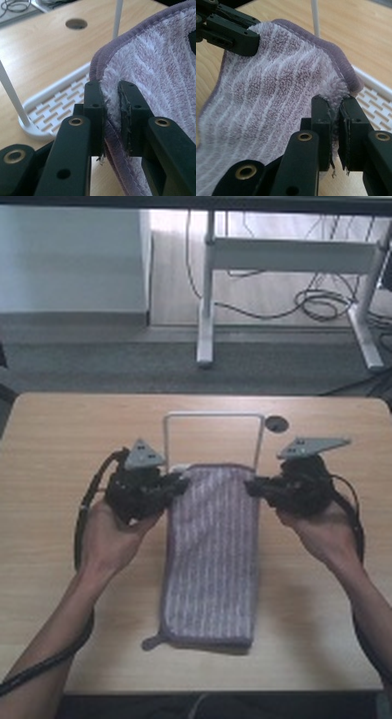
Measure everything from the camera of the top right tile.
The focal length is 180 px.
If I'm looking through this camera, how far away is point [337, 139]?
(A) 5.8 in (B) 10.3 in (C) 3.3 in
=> C
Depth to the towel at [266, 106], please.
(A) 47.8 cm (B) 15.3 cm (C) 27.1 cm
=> B
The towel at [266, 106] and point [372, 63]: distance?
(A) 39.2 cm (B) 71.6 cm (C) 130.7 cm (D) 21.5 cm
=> D
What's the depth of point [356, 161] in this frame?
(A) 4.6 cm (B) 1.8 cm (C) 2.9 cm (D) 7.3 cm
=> D
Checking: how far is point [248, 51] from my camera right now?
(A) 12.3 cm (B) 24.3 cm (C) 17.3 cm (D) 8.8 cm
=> C
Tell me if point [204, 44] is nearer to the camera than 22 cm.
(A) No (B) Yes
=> A
